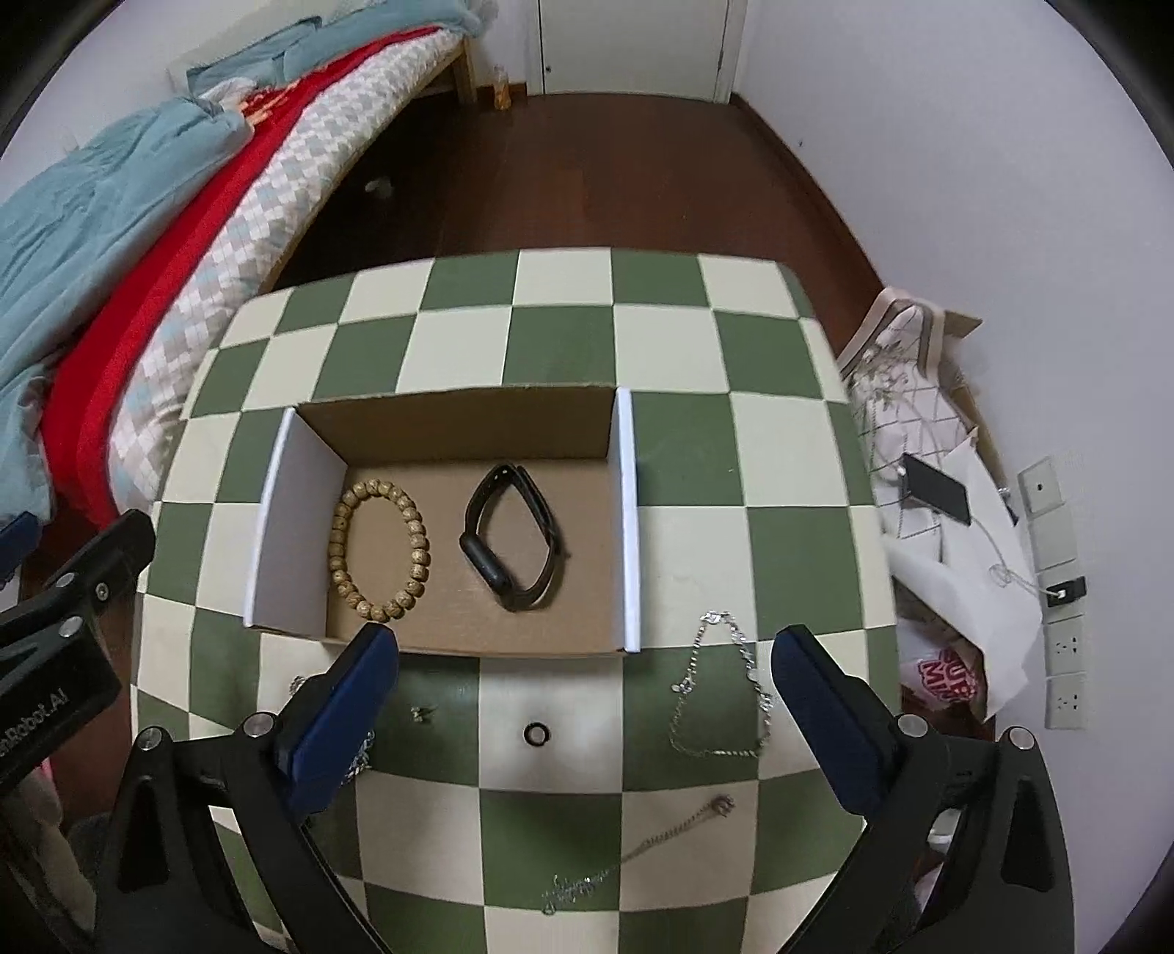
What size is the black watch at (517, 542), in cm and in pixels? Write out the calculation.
Real size ~ 6.4 cm
Edge pixels: (477, 488), (549, 584)
Apparent size = sqrt((549 - 477)**2 + (584 - 488)**2) = 120 px
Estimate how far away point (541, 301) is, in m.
0.314
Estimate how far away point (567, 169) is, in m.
1.114
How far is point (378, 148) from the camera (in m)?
1.256
